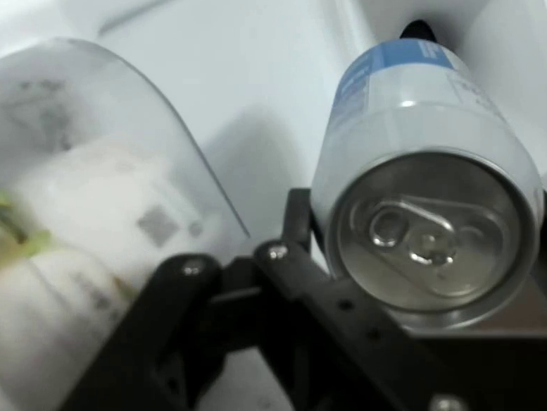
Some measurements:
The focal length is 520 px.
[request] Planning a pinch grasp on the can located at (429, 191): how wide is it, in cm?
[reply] 6.5 centimeters.
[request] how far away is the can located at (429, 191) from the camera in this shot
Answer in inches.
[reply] 5.6 inches.
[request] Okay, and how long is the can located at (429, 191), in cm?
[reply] 9.4 centimeters.
